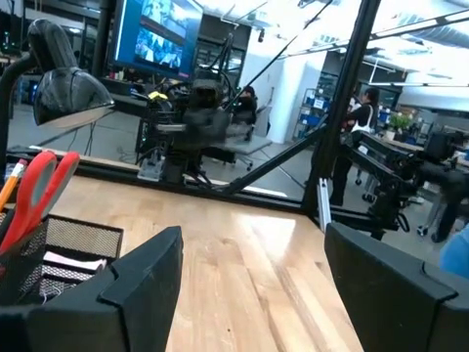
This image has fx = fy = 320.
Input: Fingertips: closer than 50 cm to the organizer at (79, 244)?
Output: Yes
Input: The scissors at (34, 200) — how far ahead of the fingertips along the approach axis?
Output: 5.1 in along the approach axis.
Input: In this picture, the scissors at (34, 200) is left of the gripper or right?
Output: Left.
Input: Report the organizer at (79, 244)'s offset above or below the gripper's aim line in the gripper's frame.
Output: Move the gripper 6.6 in down.
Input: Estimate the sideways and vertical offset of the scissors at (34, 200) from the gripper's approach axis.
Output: You'd move 6.3 in left and 1.8 in down.
